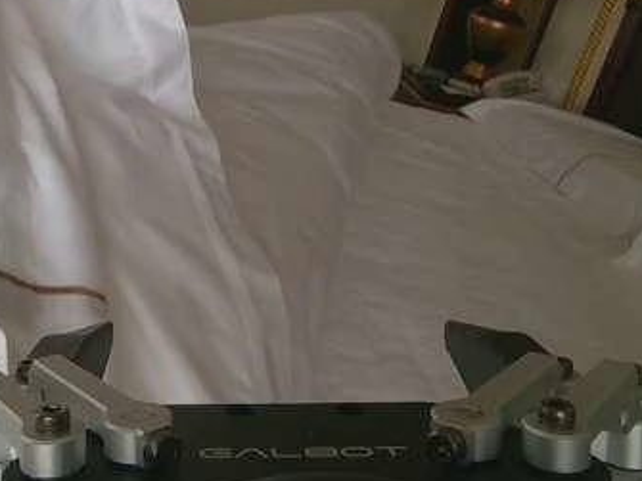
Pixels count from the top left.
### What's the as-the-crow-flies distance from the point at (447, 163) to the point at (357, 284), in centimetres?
79.1 centimetres

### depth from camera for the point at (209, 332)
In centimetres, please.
44.7 centimetres

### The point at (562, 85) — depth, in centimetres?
266.3 centimetres

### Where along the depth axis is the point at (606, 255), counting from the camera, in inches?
54.0 inches

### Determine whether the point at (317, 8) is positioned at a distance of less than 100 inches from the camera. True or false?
false

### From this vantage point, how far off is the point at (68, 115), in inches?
17.9 inches

